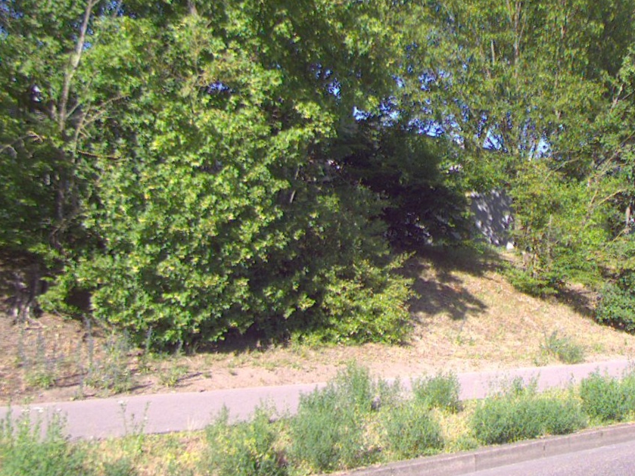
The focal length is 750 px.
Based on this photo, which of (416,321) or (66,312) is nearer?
(66,312)

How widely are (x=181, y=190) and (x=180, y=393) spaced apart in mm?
2595

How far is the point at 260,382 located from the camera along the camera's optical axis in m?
10.3

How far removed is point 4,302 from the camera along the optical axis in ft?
35.8

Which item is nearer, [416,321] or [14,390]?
[14,390]

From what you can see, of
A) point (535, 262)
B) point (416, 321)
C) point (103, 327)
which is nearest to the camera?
point (103, 327)

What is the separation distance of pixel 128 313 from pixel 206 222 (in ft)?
5.08

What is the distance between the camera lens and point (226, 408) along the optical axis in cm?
832

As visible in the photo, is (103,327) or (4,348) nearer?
(4,348)

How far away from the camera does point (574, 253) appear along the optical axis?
17.2 m

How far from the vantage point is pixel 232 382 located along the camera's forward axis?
10.1 m

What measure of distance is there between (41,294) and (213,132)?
2953 mm

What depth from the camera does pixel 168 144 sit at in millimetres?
10702

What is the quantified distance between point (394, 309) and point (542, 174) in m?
10.0

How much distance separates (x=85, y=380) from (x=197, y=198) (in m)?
2.62

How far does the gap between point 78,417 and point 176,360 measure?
2.79m

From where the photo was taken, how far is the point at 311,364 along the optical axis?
11.1 m

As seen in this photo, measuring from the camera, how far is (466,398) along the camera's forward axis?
946 centimetres

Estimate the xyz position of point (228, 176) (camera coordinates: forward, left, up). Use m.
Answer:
(10.41, 1.16, 0.78)

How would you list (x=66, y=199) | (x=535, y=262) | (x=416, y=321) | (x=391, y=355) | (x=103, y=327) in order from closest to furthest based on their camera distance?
1. (x=103, y=327)
2. (x=66, y=199)
3. (x=391, y=355)
4. (x=416, y=321)
5. (x=535, y=262)

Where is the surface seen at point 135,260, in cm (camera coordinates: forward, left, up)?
(999, 231, -29)

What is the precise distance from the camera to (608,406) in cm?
814

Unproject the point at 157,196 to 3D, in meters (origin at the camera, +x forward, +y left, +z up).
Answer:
(9.99, 2.01, 0.50)
